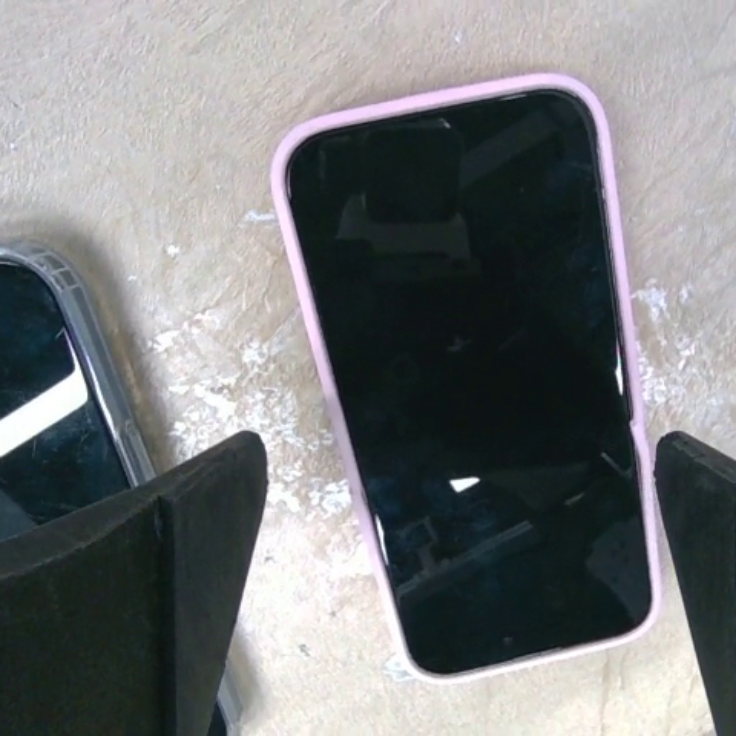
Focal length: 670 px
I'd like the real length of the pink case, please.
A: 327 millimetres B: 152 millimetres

B

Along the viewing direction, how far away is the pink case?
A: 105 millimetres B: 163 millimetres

B

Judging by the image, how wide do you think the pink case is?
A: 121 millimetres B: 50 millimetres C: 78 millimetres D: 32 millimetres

C

